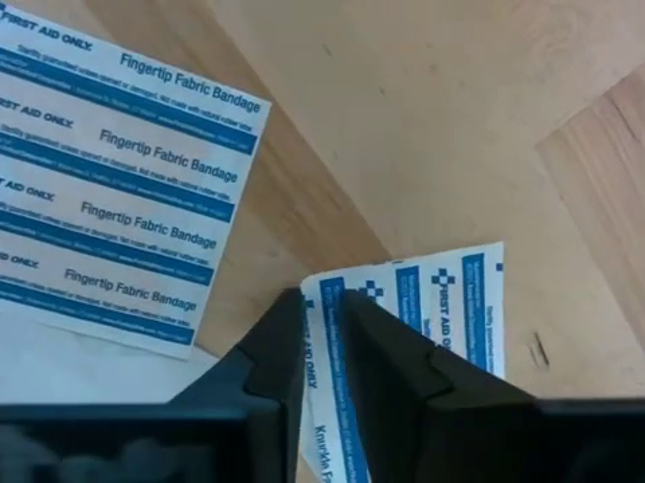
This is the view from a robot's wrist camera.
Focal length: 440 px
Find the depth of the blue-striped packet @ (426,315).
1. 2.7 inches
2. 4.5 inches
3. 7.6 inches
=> 2
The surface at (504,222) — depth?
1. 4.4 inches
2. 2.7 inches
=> 1
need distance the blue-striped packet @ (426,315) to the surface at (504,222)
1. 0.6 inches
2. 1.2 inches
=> 2
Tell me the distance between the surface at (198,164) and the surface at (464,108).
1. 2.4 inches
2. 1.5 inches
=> 1
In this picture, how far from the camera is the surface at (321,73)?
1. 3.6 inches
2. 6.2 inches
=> 1
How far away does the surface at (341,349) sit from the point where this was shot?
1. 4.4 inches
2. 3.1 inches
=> 1
